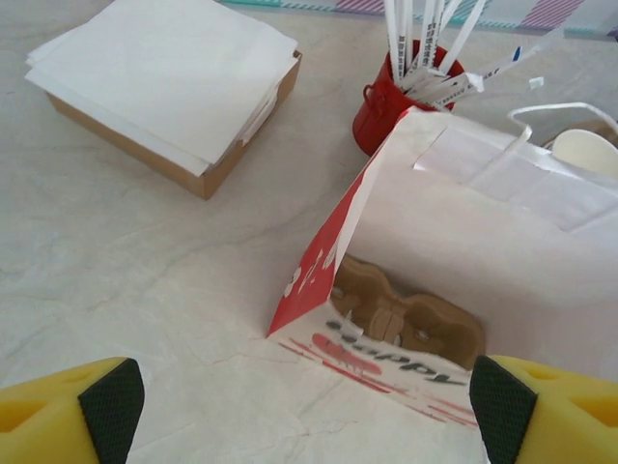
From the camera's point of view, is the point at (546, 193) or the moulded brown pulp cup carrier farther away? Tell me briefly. The farther one is the moulded brown pulp cup carrier.
